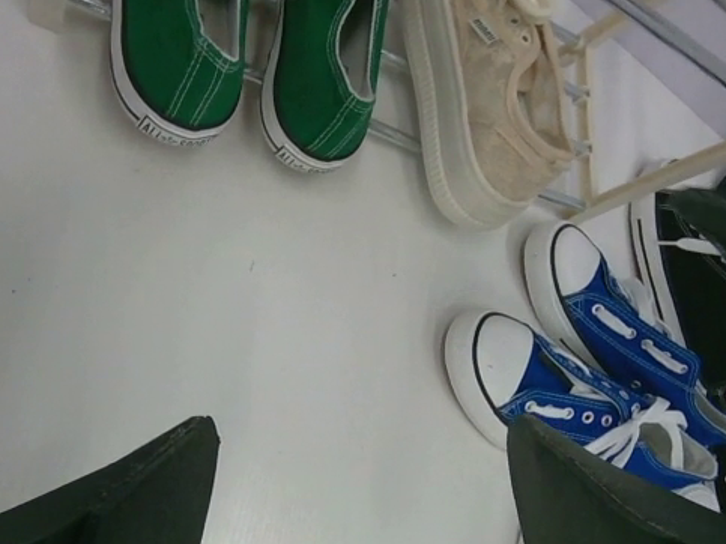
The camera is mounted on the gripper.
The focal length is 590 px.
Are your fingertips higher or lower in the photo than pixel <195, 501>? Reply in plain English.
In the photo, the fingertips appear higher than pixel <195, 501>.

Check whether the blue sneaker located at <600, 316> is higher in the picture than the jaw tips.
Yes.

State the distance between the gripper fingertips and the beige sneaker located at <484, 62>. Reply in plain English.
32.8 centimeters.

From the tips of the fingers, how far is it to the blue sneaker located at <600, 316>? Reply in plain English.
Around 38.7 centimeters, I'd say.

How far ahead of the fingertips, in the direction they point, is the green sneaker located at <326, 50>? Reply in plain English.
Estimated 25.5 centimeters.

